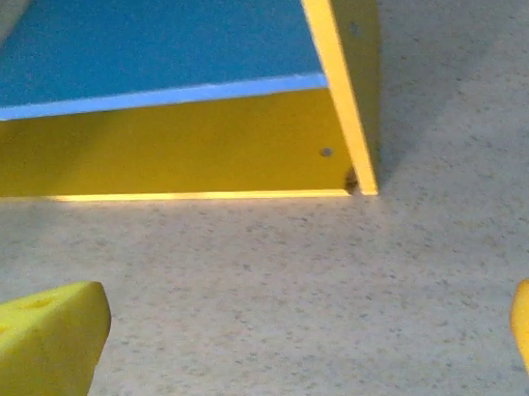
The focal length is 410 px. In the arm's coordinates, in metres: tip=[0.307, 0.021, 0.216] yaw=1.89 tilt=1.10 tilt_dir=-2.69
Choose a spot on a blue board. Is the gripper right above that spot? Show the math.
Blue board: pixel (184, 12)
Going straight down, the gripper lands at: (388, 388)
Offset right in the picture ~ -0.096 m
Offset up in the picture ~ 0.208 m
Picture right, in the arm's axes = (cos(yaw), sin(yaw)) = (cos(1.89), sin(1.89)) = (-0.314, 0.949)
Picture up, in the arm's axes = (-sin(yaw), cos(yaw)) = (-0.949, -0.314)
Move = offset right * picture right + offset up * picture up = -0.096 * (-0.314, 0.949) + 0.208 * (-0.949, -0.314) = (-0.167, -0.156) m
Target = tip + move = (0.307, 0.021) + (-0.167, -0.156) = (0.140, -0.135) m
Length of the move = sqrt((-0.167)**2 + (-0.156)**2) = 0.229 m
Lined up (within 0.02 m)? 0.229 >= 0.02, so no
